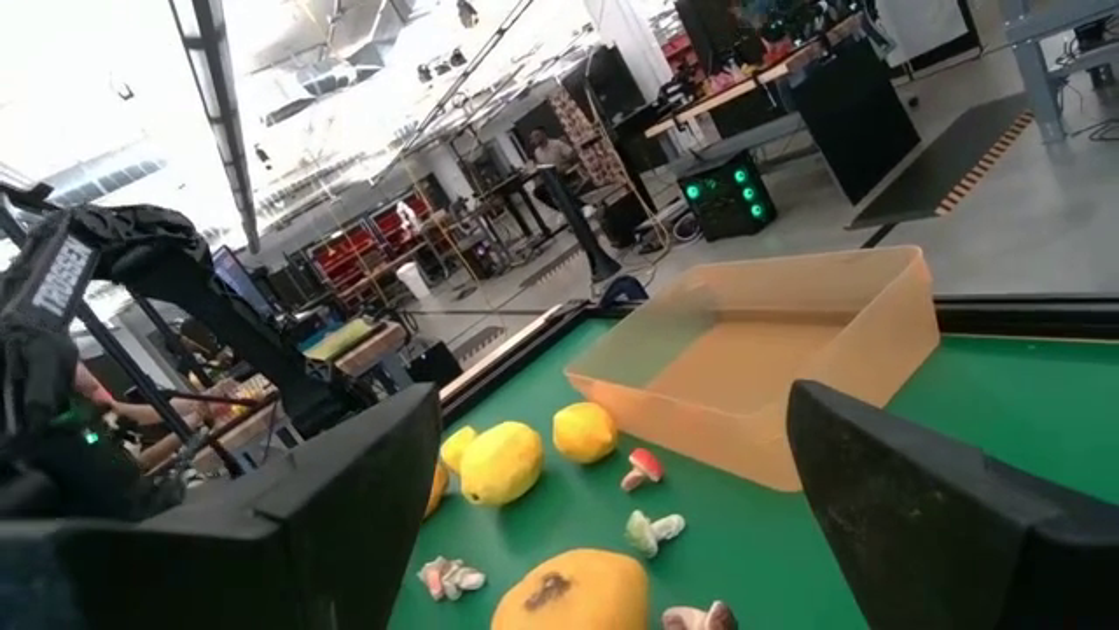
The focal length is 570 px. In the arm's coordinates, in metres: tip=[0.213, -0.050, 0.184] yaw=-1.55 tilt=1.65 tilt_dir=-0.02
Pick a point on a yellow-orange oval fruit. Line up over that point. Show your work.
Yellow-orange oval fruit: at (584, 592)
Going straight down, the gripper lands: below the image
Gap right in the image ≈ -0.081 m
Gap up in the image ≈ 0.133 m
Image right, in the arm's axes = (cos(yaw), sin(yaw)) = (cos(-1.55), sin(-1.55)) = (0.021, -1.000)
Image up, in the arm's axes = (-sin(yaw), cos(yaw)) = (1.000, 0.021)
Move = gap right × image right + gap up × image up = -0.081 × (0.021, -1.000) + 0.133 × (1.000, 0.021) = (0.131, 0.084) m
New position = tip + move = (0.213, -0.050) + (0.131, 0.084) = (0.344, 0.034) m
Length of the move = √(0.131² + 0.084²) = 0.156 m
Lined up already (within 0.02 m)? 0.156 ≥ 0.02, so no
